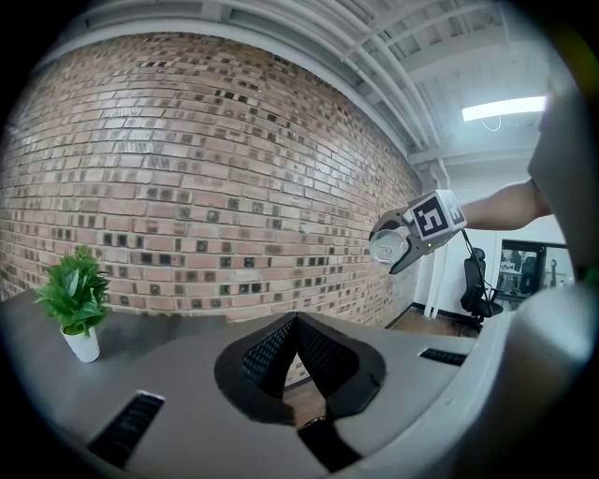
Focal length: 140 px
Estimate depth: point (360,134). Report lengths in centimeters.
95.8

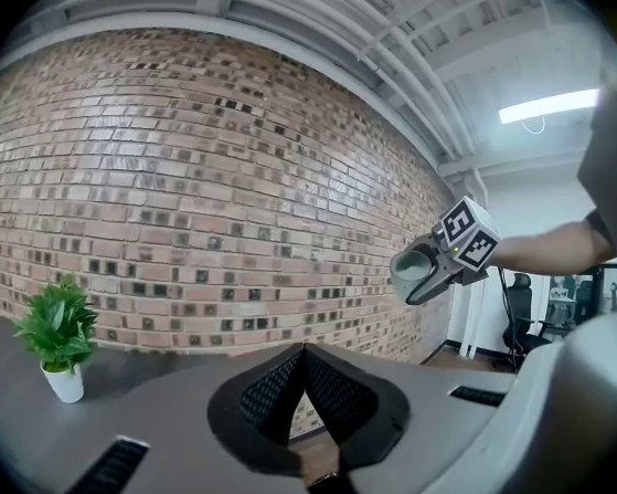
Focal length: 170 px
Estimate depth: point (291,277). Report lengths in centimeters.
68.0

